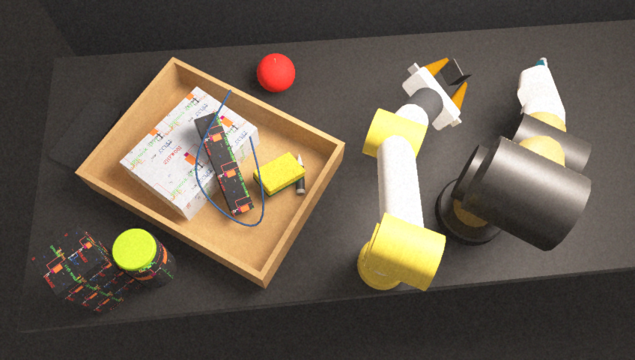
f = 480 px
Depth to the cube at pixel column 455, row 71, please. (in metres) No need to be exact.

0.89

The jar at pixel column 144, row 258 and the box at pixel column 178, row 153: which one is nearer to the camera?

jar

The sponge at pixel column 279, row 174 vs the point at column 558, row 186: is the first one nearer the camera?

no

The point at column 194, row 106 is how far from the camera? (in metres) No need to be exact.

0.95

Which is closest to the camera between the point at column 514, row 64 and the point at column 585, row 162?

point at column 585, row 162

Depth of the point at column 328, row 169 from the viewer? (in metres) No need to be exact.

0.89

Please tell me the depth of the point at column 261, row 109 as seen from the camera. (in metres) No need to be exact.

0.95

